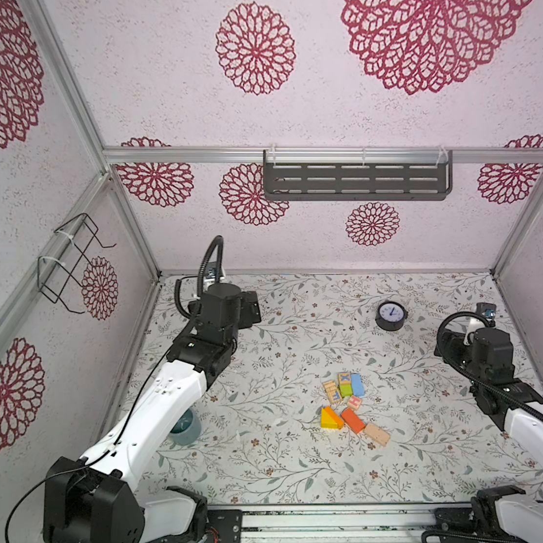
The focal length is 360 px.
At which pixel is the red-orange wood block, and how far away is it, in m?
(350, 417), 0.914 m
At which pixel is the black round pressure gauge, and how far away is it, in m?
(390, 316), 1.086 m
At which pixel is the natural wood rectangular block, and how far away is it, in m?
(373, 431), 0.886 m
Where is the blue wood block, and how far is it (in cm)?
(358, 388), 95.5 cm
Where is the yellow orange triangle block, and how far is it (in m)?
(329, 420), 0.885 m
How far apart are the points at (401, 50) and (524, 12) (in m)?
0.24
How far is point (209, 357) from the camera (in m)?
0.56
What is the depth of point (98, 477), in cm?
42.7
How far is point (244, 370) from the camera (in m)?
1.00
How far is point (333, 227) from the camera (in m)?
1.16
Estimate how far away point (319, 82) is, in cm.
82.8
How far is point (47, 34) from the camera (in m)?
0.73
